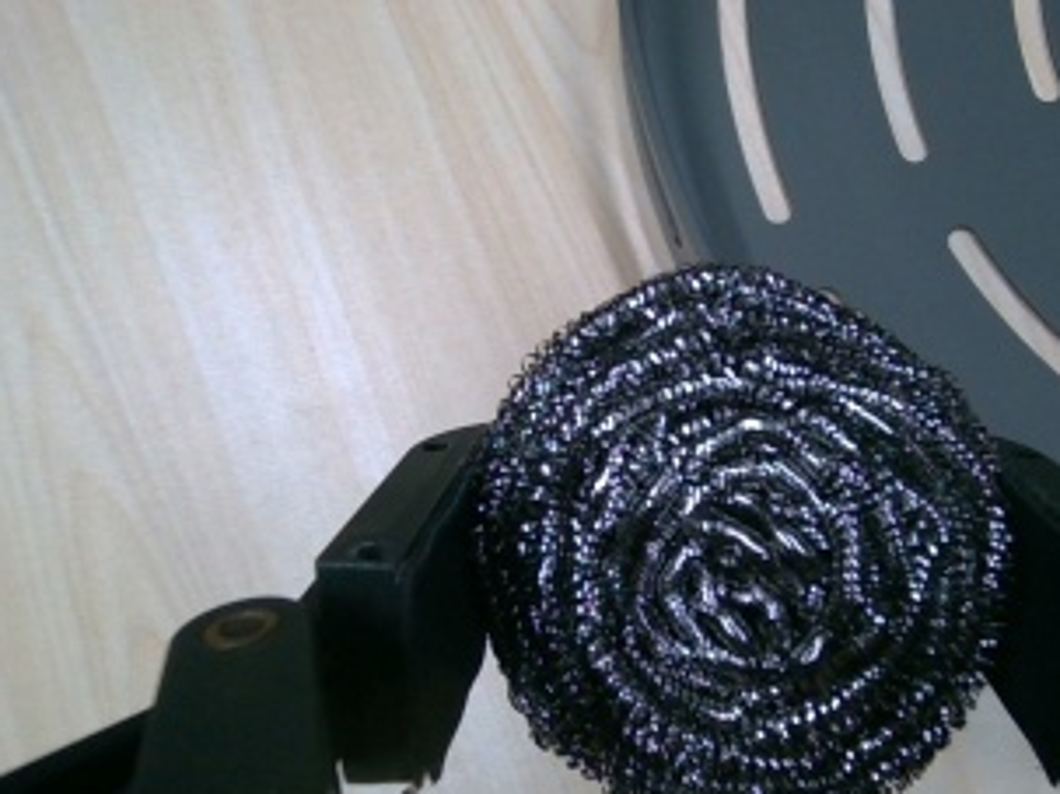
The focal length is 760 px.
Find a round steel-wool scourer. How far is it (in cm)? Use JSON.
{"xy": [743, 536], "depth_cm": 7.3}
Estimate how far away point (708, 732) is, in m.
0.076
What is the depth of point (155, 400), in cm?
19.7
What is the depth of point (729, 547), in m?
0.074
